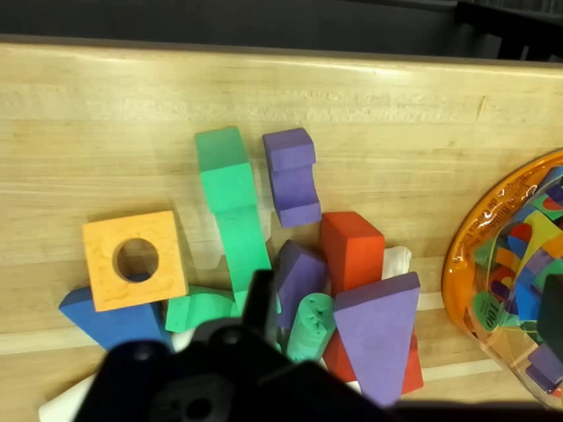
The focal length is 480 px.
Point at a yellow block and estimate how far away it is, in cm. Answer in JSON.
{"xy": [118, 293], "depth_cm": 40.2}
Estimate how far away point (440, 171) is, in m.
0.490
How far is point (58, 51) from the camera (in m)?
0.345
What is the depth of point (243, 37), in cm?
133.5
